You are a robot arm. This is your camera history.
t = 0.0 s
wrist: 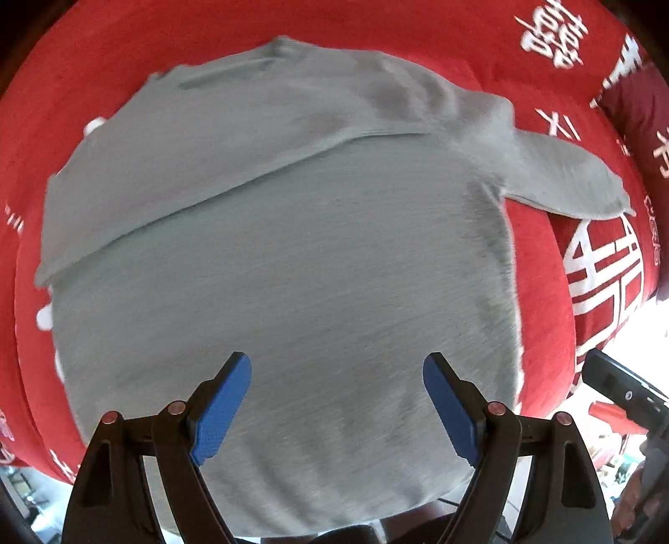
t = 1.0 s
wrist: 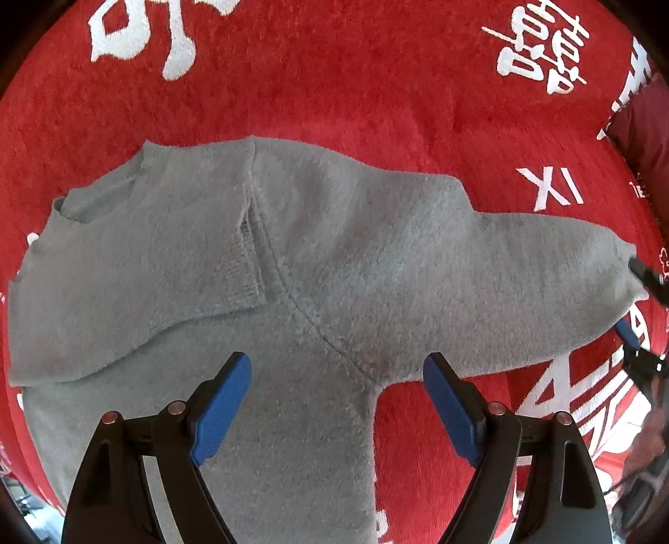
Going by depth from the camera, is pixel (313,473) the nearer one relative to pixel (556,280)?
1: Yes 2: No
1
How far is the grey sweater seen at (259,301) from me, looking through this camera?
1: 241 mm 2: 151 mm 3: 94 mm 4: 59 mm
2
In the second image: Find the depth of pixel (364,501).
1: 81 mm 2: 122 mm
2
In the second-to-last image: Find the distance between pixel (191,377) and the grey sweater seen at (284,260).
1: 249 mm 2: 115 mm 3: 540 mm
2
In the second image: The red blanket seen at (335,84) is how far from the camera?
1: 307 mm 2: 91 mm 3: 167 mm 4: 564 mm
3
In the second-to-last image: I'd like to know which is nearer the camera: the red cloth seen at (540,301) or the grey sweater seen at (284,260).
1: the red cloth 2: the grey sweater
2
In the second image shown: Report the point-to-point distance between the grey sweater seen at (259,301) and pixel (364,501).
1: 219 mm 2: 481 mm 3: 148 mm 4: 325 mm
3
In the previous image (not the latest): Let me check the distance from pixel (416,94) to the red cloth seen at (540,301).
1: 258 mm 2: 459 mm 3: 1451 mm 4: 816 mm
1
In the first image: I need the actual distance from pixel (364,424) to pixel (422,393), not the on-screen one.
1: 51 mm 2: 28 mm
1
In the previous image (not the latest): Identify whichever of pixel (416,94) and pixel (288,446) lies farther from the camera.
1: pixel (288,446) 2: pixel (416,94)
2
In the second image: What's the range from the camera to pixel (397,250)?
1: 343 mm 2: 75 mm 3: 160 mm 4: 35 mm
3
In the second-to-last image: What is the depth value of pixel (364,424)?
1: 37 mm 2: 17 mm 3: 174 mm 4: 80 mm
3
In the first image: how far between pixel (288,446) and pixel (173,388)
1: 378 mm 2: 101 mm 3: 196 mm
2
